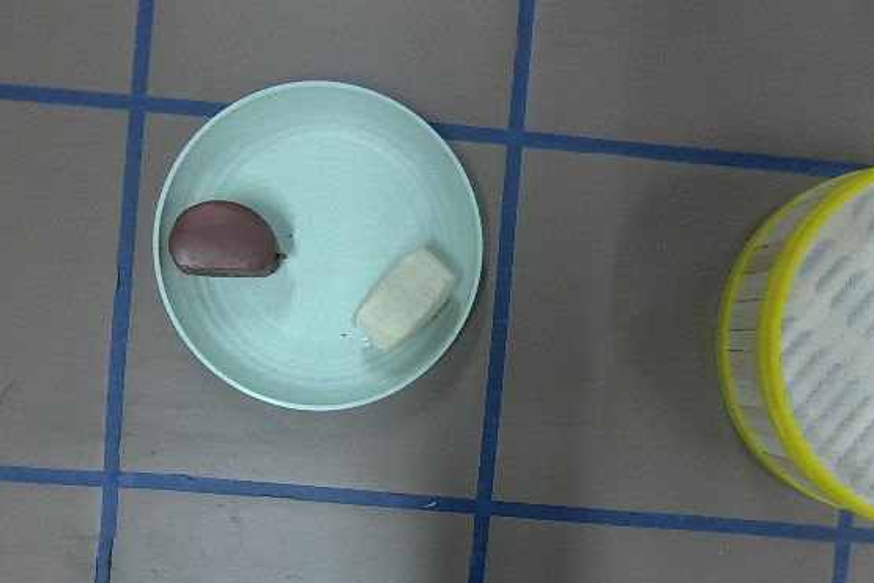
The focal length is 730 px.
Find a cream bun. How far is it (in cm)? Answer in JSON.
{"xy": [405, 298], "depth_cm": 42.4}
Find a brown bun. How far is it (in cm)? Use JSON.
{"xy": [227, 241], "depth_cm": 42.7}
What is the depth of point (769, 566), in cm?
48.1
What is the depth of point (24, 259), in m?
0.462
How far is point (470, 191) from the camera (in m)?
0.443
